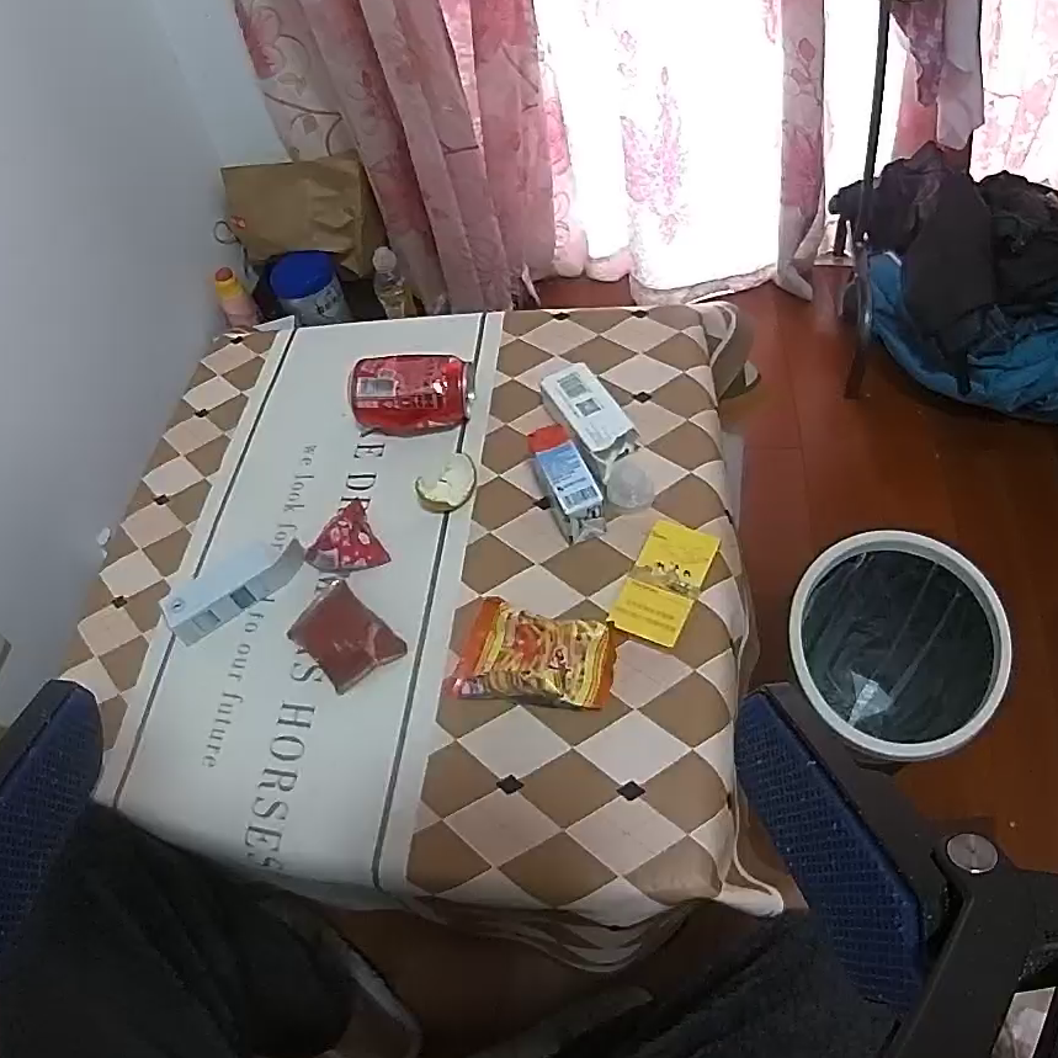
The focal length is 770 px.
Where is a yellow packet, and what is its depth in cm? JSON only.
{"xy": [664, 584], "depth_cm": 52.9}
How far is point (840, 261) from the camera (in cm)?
131.7
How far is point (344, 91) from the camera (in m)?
1.08
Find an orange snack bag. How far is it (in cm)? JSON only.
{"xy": [531, 652], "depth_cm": 52.0}
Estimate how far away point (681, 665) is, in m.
0.49
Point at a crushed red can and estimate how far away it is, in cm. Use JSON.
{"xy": [408, 395], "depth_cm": 66.2}
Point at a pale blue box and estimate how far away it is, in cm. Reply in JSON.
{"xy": [227, 596], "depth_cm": 59.6}
